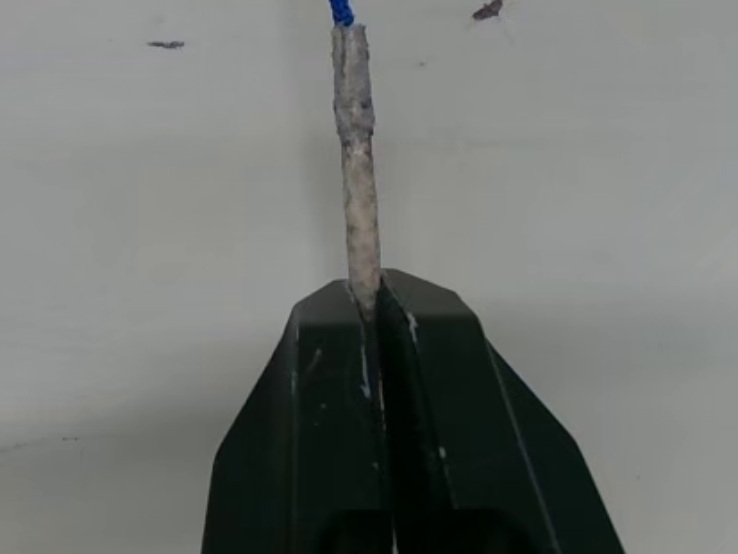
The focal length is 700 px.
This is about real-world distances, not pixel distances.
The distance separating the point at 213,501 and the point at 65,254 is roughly 6.0 cm.
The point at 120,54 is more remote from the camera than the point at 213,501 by 5.2 cm.
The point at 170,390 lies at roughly 10.5 cm from the camera.
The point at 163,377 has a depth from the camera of 10.5 cm.
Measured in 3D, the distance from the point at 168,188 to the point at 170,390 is 3.2 cm.
